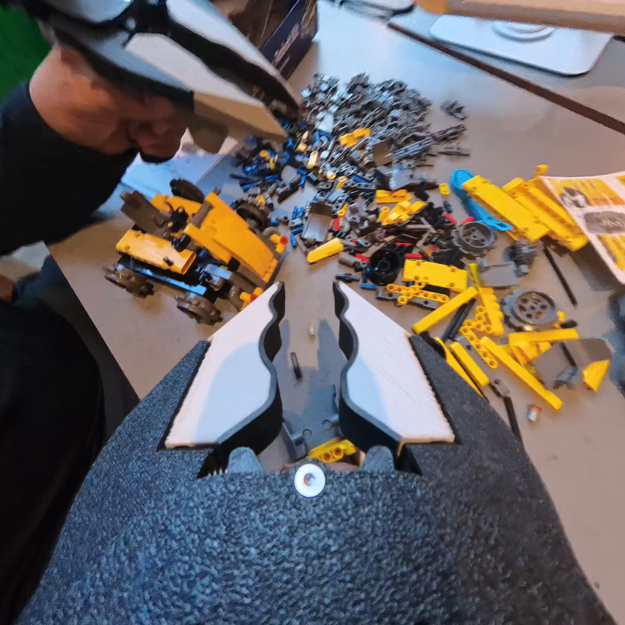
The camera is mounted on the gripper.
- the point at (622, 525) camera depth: 0.179m.
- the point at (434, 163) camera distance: 0.306m.
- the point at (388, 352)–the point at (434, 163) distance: 0.309m.
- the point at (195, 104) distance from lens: 0.169m.
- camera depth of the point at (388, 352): 0.089m.
